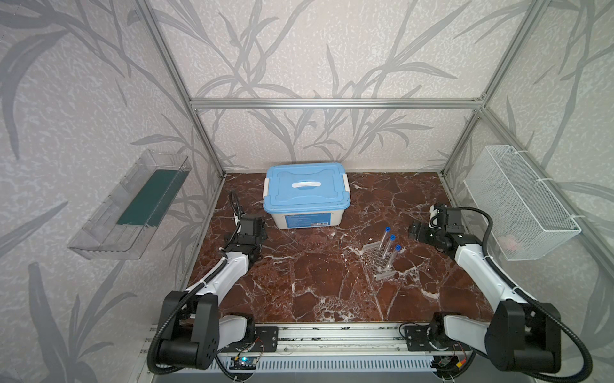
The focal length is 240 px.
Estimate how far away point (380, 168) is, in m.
1.271
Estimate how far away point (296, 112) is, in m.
1.028
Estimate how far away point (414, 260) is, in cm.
93.0
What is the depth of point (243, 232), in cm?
69.0
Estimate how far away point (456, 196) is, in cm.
119.9
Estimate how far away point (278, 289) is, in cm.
85.6
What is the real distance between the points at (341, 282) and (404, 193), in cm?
54.4
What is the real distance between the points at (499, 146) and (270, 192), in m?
0.839
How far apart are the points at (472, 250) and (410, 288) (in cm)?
36.4
